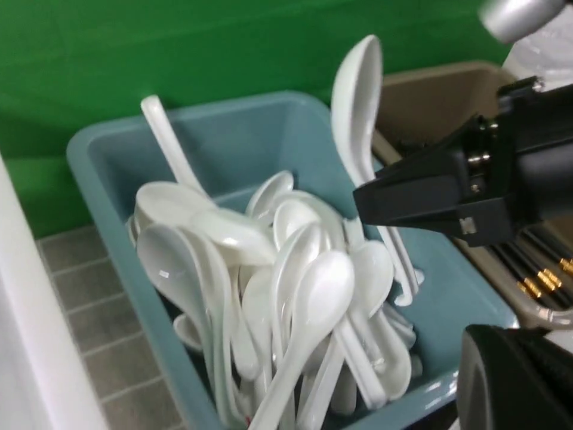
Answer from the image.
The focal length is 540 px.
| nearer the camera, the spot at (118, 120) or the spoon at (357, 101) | The spoon at (357, 101). |
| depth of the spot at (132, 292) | 13.3 inches. |
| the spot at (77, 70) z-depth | 14.9 inches. |
